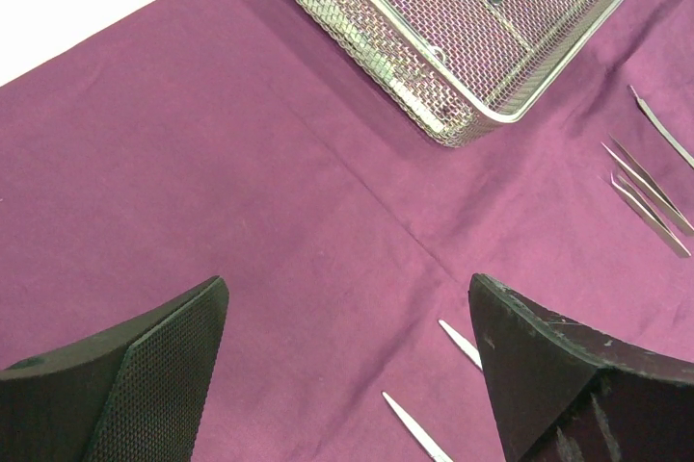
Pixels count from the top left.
The tweezers at (634,172), left or right of the fingertips, and how much? No need to be exact. Say it as you would aloud. right twenty-nine centimetres
